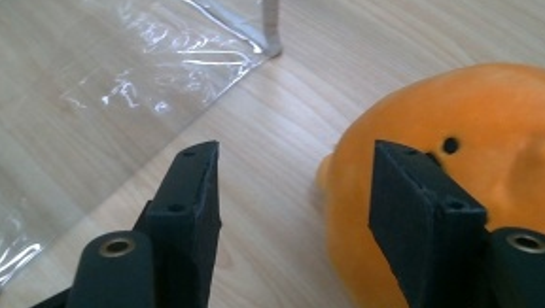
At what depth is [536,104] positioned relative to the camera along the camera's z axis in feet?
0.42

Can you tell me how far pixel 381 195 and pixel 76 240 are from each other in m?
0.21

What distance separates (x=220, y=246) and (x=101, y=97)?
0.452 feet

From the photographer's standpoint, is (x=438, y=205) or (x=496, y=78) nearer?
(x=438, y=205)

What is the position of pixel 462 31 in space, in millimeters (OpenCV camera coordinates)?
(149, -97, 323)

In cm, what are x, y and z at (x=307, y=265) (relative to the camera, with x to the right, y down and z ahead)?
(2.1, 6.6, 24.6)

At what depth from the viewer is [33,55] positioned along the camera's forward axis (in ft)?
0.99

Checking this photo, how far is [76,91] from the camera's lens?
0.29 metres

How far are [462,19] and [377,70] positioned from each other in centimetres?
9.0

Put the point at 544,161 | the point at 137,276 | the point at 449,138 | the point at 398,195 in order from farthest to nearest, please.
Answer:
the point at 449,138 > the point at 544,161 > the point at 398,195 > the point at 137,276

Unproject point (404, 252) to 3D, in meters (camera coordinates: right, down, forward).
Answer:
(0.027, 0.020, 0.086)

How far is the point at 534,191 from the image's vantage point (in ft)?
0.36

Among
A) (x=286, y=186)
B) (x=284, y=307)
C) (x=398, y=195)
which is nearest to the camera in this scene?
(x=398, y=195)

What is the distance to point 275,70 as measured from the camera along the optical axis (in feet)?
0.99

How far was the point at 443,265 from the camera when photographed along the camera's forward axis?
0.07 m

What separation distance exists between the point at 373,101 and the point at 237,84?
9.8 centimetres

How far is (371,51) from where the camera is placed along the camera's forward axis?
312 mm

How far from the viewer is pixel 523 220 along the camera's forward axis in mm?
109

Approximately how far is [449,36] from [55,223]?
1.020ft

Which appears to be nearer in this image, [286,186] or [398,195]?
[398,195]

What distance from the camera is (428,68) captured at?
30.8 centimetres

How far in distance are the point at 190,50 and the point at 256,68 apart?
53mm

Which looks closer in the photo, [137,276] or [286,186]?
[137,276]
